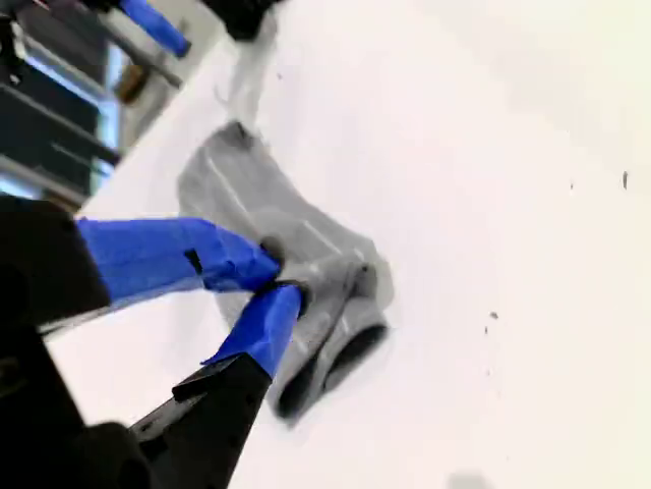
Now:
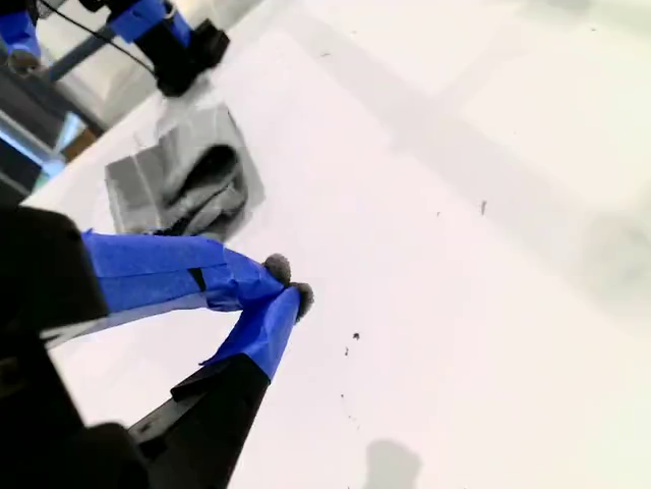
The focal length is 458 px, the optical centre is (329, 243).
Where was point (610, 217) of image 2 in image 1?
out of view
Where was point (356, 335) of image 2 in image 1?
[493, 314]
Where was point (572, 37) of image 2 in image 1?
out of view
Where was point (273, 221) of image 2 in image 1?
[381, 190]
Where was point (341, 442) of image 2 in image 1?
[491, 414]
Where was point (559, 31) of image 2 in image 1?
out of view
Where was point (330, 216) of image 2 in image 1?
[444, 185]
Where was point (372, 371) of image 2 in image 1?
[515, 349]
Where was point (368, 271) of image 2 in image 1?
[497, 247]
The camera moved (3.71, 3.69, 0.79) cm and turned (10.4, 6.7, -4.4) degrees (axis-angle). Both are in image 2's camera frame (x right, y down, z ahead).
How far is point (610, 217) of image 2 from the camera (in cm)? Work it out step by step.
Match in image 1: out of view, so can't triangulate
Estimated depth ≈ 17.8 cm
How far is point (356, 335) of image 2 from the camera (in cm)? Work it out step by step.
Match in image 1: (493, 314)
Lens distortion: small
With the camera's turn undone = (493, 314) rotated by (-10.4, -6.7, 4.4) degrees = (432, 409)
Parallax in x = 432 − 356 = 76 px
Pixels from centre = 432 − 329 = 103 px
Depth = (focal length × move right − pixels from centre × move ahead) / parallax = (458 × 3.71 − 103 × 0.79) / 76 = (1699.18 − 81.37) / 76 = 1617.81 / 76 = 21.3 cm
